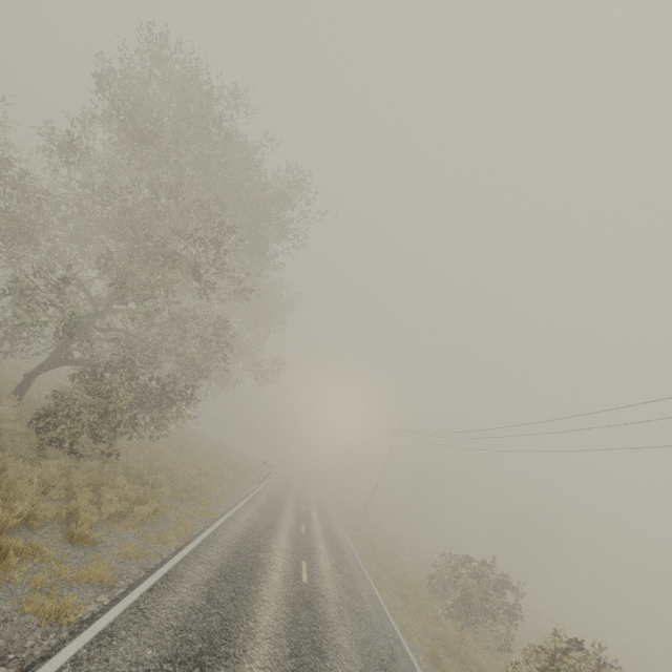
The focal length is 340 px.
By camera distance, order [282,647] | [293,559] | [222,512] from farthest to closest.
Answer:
[222,512]
[293,559]
[282,647]

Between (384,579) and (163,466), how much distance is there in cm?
1315

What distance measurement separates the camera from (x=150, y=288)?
44.4 ft

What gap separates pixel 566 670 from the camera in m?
7.87

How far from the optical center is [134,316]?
11.8 m

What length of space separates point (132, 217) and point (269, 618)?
15.6 m

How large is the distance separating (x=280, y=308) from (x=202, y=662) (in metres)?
30.5

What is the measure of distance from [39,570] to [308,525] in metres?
16.6

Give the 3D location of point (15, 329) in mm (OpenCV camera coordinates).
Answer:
(-15827, -337, 16578)

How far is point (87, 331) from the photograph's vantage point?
1606 centimetres

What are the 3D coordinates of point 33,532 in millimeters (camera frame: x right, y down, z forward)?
(-6272, 4076, 6957)

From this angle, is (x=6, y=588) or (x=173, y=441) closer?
(x=6, y=588)

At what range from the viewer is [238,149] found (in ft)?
58.7

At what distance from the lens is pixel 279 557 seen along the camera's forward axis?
40.2 feet

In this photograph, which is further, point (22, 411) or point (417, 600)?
point (417, 600)

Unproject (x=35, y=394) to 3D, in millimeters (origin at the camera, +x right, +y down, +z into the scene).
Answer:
(-15388, 2981, 17188)

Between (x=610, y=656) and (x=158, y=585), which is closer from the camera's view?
(x=158, y=585)

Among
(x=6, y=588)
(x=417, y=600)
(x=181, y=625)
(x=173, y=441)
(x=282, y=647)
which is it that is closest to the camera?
(x=6, y=588)

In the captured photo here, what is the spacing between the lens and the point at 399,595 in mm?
16516

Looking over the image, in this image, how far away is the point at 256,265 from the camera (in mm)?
19797

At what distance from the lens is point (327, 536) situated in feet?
67.0

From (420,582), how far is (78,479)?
2070 cm

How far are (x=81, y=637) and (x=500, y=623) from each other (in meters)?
17.9
